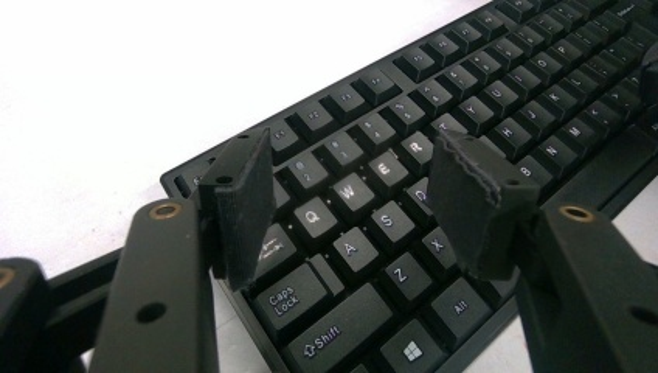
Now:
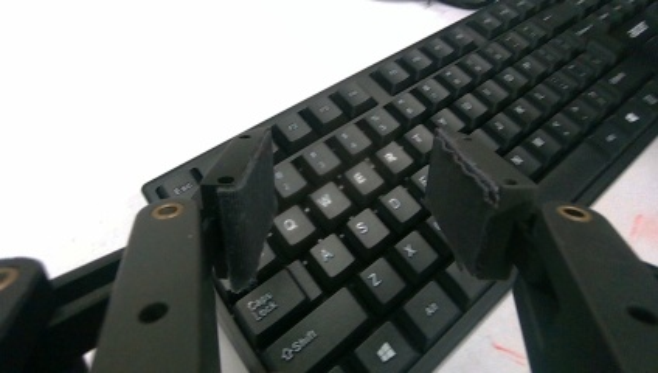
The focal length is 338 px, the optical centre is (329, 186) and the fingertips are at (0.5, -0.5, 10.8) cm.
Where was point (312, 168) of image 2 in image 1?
[334, 158]
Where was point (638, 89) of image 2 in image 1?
out of view
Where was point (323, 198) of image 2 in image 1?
[346, 189]
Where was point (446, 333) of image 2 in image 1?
[475, 332]
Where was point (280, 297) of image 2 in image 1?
[301, 292]
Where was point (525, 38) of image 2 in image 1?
[559, 20]
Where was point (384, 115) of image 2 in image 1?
[408, 103]
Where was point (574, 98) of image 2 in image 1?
[614, 85]
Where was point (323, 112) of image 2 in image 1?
[345, 100]
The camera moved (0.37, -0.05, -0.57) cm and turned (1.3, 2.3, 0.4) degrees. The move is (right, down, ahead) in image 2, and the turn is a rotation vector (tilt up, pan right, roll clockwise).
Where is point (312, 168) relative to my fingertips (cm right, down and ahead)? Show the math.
Same point in image 1: (334, 158)
Lens distortion: small
With the camera's turn undone = (334, 158) rotated by (-1.3, -2.3, -0.4) degrees = (320, 166)
Shift in x = 320 - 312 = 8 px, too small to triangulate
Depth: about 14.9 cm
Right of the camera = (x - centre x) * depth / focal length = (312 - 329) * 14.9 / 338 = -0.7 cm
Down from the camera = (y - centre y) * depth / focal length = (168 - 186) * 14.9 / 338 = -0.8 cm
From the fingertips = (right, down, depth) - fingertips = (-0.7, -0.8, 14.9) - (0.5, -0.5, 10.8) = (-1.2, -0.3, 4.1) cm
Between the fingers? no
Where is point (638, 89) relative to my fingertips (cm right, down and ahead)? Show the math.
Same point in image 1: out of view, so can't triangulate
Depth: about 20.1 cm
Right of the camera: about 18.6 cm
Down from the camera: about -5.8 cm
From the fingertips = (right, down, depth) - fingertips = (18.6, -5.8, 20.1) - (0.5, -0.5, 10.8) = (18.1, -5.3, 9.3) cm
Between the fingers? no
